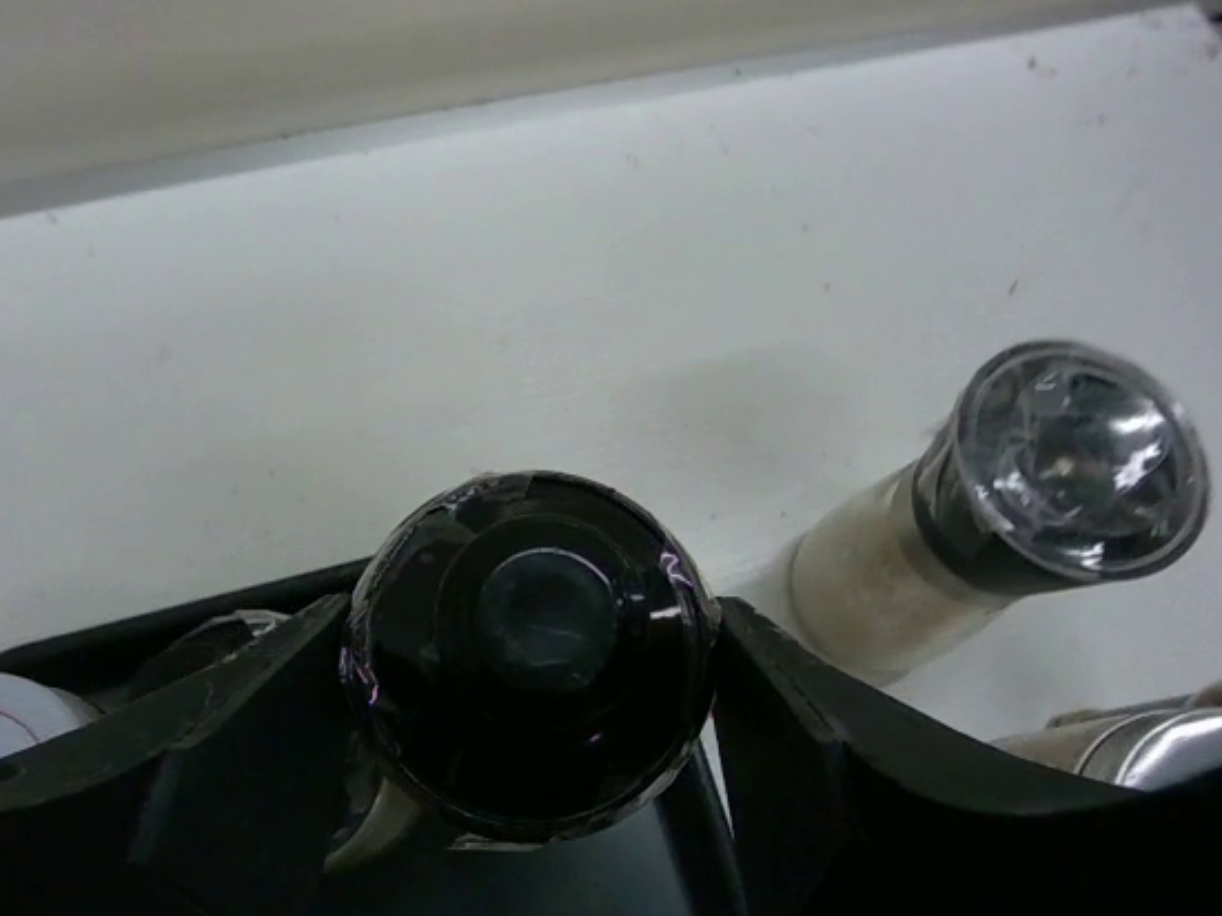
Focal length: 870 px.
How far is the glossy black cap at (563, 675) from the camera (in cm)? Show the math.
Actual size: about 5.7 cm
Edge pixels: (377, 552), (684, 756)
Size in the image = sqrt((684 - 377)^2 + (756 - 552)^2) = 369 px
Distance from the camera = focal length * actual size / size in the image = 870 * 5.7 / 369 = 13.4 cm
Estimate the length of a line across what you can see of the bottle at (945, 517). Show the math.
Actual size: about 13.5 cm
Edge pixels: (793, 582), (1185, 417)
Size in the image = sqrt((1185 - 793)^2 + (582 - 417)^2) = 425 px
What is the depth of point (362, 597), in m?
0.137
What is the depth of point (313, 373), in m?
0.342
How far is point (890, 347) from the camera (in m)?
0.367
